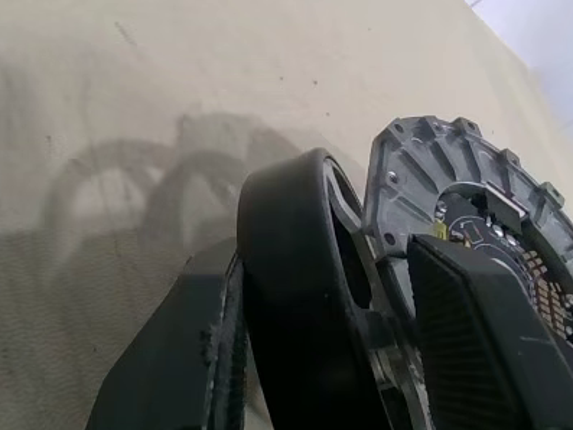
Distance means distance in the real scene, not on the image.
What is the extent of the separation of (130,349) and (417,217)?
0.07 m

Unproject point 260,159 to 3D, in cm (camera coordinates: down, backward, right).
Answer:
(-1.6, -16.3, -0.7)

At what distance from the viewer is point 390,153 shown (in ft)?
0.40

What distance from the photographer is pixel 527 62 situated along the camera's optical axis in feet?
2.44

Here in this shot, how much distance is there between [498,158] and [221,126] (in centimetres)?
7.5

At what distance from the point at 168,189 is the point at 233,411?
0.07 m

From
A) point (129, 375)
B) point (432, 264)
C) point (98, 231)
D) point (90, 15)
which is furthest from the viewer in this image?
point (90, 15)

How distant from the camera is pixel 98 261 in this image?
0.354ft

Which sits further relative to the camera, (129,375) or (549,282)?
(549,282)

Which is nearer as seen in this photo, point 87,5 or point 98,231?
point 98,231

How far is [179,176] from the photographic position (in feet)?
0.44

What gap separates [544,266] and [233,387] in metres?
0.11

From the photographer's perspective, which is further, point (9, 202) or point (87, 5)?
point (87, 5)

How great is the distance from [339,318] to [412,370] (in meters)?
0.02

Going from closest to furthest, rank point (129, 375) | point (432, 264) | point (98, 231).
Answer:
point (129, 375) < point (432, 264) < point (98, 231)

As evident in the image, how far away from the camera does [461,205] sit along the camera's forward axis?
13.5cm

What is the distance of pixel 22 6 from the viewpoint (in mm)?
122

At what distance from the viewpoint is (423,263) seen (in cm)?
8.9

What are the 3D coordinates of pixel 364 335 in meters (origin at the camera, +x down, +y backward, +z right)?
(0.017, -0.082, 0.011)

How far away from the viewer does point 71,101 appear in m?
0.12

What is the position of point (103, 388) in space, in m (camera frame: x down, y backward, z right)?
(0.019, -0.063, -0.020)

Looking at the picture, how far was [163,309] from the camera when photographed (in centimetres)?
7.3

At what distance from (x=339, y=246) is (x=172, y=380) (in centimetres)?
4.2
